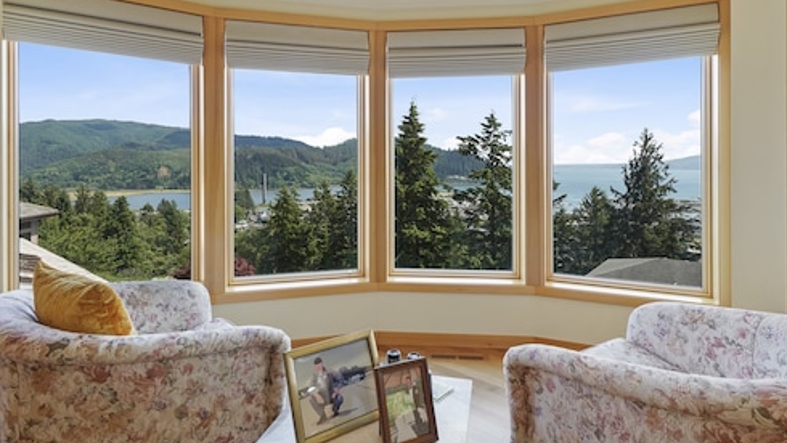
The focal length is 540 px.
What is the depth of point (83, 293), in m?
1.873
